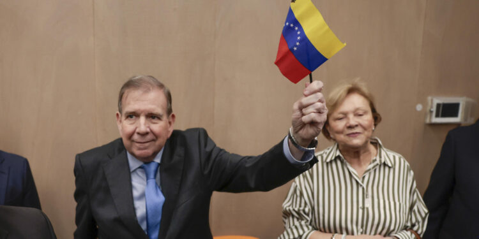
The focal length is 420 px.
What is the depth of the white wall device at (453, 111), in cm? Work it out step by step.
Opposite edges: (427, 110), (475, 110)
Physical size ≈ 31.6 cm
Size in pixels = 475 - 427 = 48 px
Depth = focal length * physical size / size in pixels = 420 * 31.6 / 48 = 276.5 cm
